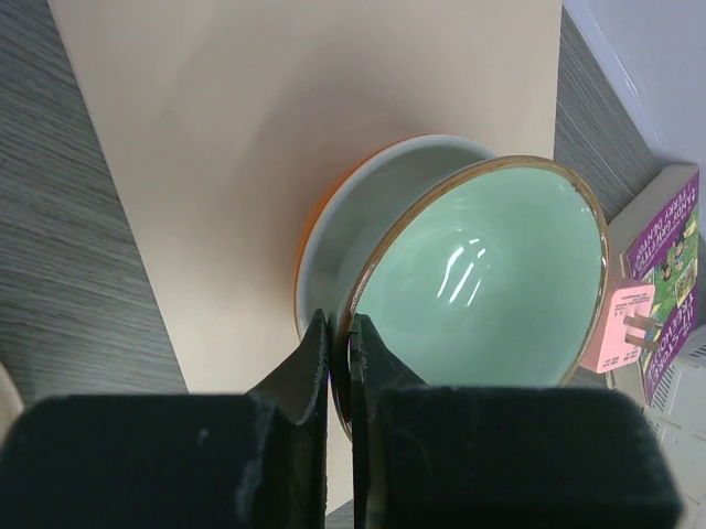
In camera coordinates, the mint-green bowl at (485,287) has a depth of 189 millimetres.
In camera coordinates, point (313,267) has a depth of 161 millimetres.
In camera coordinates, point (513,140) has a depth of 245 millimetres.
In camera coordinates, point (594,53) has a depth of 292 millimetres.
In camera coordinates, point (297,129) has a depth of 186 millimetres.
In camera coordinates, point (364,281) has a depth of 123 millimetres.
